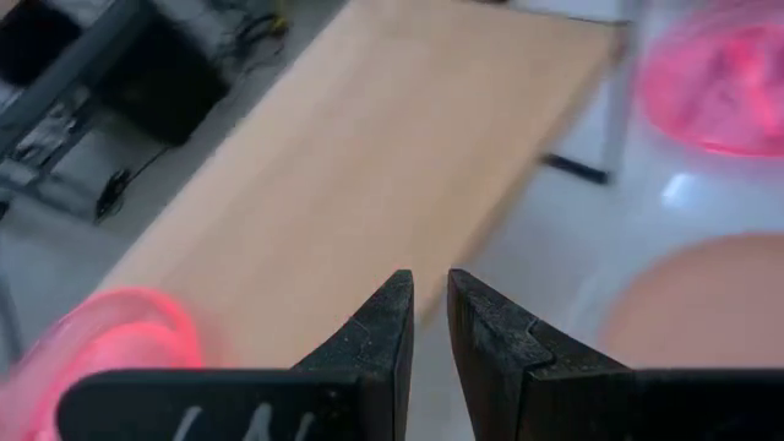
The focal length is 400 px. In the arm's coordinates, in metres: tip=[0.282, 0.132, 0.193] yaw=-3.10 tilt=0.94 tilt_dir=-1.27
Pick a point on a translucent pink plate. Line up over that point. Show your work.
Translucent pink plate: at (129, 330)
Spot straight below the gripper: (469, 342)
Error right in the image ≈ -0.191 m
Error up in the image ≈ 0.025 m
Image right, in the arm's axes = (cos(yaw), sin(yaw)) = (cos(-3.10), sin(-3.10)) = (-0.999, -0.042)
Image up, in the arm's axes = (-sin(yaw), cos(yaw)) = (0.042, -0.999)
Move = error right * image right + error up * image up = -0.191 * (-0.999, -0.042) + 0.025 * (0.042, -0.999) = (0.192, -0.017) m
Target = tip + move = (0.282, 0.132) + (0.192, -0.017) = (0.474, 0.115) m
Distance to move = sqrt(0.192^2 + (-0.017)^2) = 0.193 m
Lined up before moving (within 0.02 m)? 0.193 >= 0.02, so no
